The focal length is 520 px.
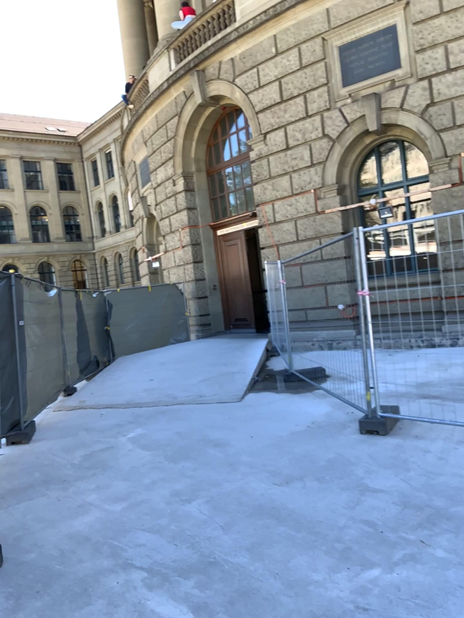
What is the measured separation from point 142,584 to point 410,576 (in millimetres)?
1328

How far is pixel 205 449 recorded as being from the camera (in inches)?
191

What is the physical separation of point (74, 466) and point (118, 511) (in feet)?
4.17

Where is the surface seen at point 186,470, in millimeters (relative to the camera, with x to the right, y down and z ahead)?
(-392, 1368, 4324)

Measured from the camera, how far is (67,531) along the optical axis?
3361 millimetres

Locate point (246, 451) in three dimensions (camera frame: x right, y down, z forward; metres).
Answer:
(0.12, 1.30, 4.66)

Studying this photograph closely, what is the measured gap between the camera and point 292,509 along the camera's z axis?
3357mm

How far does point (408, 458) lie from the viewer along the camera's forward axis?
4.07 m

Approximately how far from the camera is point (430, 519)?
305 centimetres

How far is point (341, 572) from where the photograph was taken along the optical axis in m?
2.57

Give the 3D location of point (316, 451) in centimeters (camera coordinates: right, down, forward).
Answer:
(72, 125, 447)

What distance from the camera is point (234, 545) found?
2.94 metres

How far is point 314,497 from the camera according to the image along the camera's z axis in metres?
3.52

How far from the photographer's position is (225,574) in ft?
8.69
